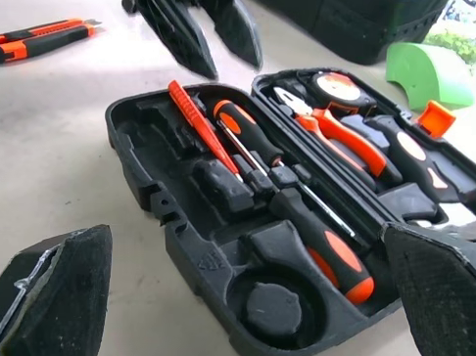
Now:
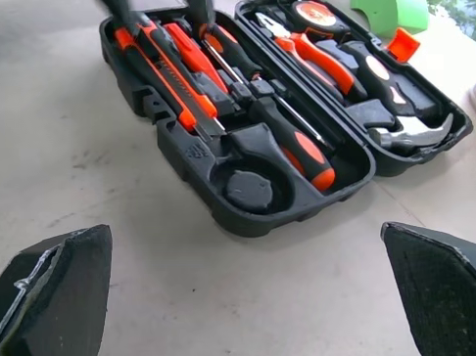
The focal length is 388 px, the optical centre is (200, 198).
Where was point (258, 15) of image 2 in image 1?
[276, 90]
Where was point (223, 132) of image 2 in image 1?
[241, 232]
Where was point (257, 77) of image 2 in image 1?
[278, 163]
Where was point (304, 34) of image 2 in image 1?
[327, 110]
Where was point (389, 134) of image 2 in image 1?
[432, 227]
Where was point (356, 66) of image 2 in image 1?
[386, 144]
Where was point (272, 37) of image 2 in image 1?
[293, 115]
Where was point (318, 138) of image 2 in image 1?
[351, 235]
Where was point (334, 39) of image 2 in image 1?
[360, 114]
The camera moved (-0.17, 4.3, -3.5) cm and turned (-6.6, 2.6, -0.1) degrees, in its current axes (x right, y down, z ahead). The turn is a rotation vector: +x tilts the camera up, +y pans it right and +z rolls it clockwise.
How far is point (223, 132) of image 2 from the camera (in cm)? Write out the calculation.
Same point in image 1: (241, 232)
Lens distortion: small
Corrected for the turn = (241, 232) rotated by (6.6, -2.6, 0.1) degrees = (223, 187)
Disparity in y = 187 - 132 = 55 px
Pixels from centre = 187 - 198 = -11 px
Depth = (focal length * move down - pixels from centre * move ahead) / disparity = (388 * 4.3 - (-11) * (-3.5)) / 55 = (1668.4 - 38.5) / 55 = 1629.9 / 55 = 29.6 cm
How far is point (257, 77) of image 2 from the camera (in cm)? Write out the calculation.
Same point in image 1: (278, 163)
Lens distortion: small
Corrected for the turn = (278, 163) rotated by (6.6, -2.6, 0.1) degrees = (261, 118)
Disparity in y = 118 - 77 = 41 px
Pixels from centre = 118 - 198 = -80 px
Depth = (focal length * move down - pixels from centre * move ahead) / disparity = (388 * 4.3 - (-80) * (-3.5)) / 41 = (1668.4 - 280) / 41 = 1388.4 / 41 = 33.9 cm
